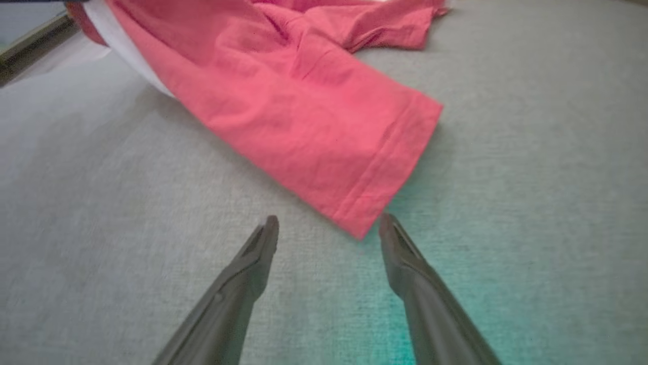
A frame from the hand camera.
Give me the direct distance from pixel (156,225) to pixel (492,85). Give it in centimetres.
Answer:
Roughly 24.2 centimetres.
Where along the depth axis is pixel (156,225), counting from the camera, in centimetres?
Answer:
Roughly 14.4 centimetres.
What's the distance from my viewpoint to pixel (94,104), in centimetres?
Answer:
Roughly 23.2 centimetres.
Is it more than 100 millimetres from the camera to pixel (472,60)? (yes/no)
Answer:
Yes.
